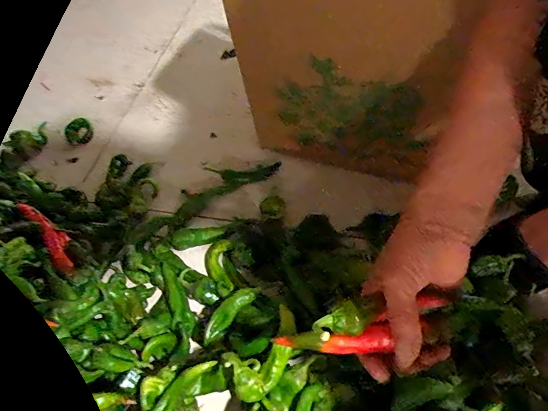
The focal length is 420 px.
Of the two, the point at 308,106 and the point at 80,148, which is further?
the point at 80,148

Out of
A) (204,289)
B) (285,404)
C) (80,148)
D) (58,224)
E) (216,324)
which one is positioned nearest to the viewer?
(285,404)

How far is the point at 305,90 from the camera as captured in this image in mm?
553

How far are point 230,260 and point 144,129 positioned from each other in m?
0.357

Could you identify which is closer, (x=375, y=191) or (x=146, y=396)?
(x=146, y=396)

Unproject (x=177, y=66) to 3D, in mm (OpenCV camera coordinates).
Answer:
(-237, -342, 1027)

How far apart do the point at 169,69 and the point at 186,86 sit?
11.3cm

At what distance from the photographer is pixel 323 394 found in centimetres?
40.3

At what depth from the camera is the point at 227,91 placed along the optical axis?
1279 mm

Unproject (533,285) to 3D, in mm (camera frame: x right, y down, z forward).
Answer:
(287, 88, 462)

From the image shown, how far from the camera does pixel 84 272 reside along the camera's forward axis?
0.539m

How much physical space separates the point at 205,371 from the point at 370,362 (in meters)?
0.193

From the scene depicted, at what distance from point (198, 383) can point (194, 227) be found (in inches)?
9.07

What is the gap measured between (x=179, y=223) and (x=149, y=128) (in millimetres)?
252

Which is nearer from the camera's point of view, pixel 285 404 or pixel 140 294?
pixel 285 404

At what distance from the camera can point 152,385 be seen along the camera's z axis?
42.9cm

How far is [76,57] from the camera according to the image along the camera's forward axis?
1015mm

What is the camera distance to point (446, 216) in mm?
339

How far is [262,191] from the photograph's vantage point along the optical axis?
0.611 m

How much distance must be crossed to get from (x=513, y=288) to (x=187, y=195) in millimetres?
452

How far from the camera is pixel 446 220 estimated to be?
1.105 ft

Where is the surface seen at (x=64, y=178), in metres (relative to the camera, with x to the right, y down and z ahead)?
(-0.387, -0.050, 0.770)

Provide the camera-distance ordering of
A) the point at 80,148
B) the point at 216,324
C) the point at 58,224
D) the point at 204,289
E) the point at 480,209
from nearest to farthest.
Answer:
1. the point at 480,209
2. the point at 216,324
3. the point at 204,289
4. the point at 58,224
5. the point at 80,148
